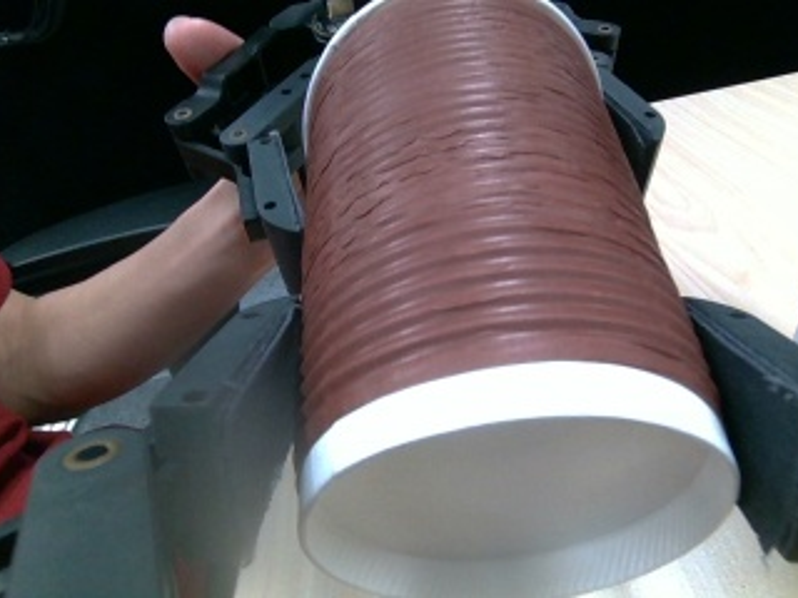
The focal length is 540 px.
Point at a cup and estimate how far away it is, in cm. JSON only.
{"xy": [475, 250], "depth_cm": 8.3}
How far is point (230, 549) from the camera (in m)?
0.066
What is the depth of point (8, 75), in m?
0.721
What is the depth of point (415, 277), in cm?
8.4
